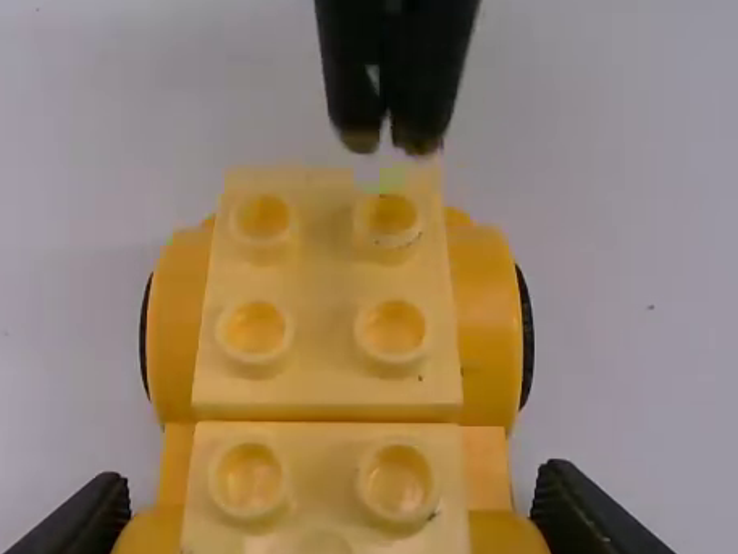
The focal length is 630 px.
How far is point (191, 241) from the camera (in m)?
0.092
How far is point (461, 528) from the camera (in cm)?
6.6
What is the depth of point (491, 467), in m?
0.084
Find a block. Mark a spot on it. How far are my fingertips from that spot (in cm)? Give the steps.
Where the fingertips would meet: at (319, 506), depth ≈ 9.5 cm
Block: at (325, 538), depth ≈ 6.6 cm
Forward = object depth - fingertip depth = 6.6 - 9.5 = -2.9 cm
Right of the fingertips ≈ 0.1 cm
Down from the fingertips ≈ -0.7 cm
Total distance = √(forward² + right² + down²) = √((-2.9)² + 0.1² + (-0.7)²) = 3.0 cm
